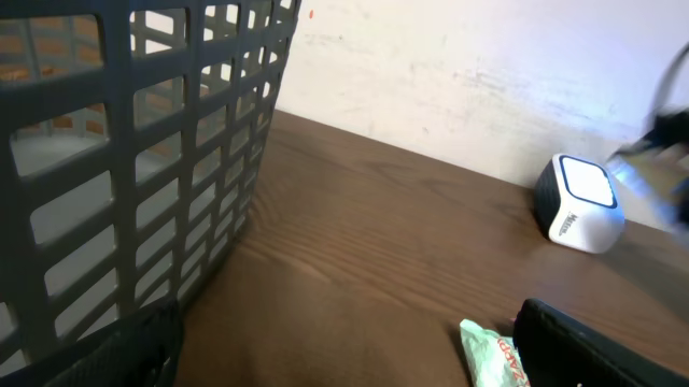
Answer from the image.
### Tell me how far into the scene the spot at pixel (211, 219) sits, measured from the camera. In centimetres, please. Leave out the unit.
22.1

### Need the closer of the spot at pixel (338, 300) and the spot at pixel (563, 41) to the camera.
spot at pixel (338, 300)

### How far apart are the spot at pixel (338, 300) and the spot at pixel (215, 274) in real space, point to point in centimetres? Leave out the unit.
10.9

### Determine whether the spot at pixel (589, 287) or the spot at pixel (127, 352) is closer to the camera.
spot at pixel (127, 352)

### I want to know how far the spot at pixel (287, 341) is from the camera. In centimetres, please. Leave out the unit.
26.6

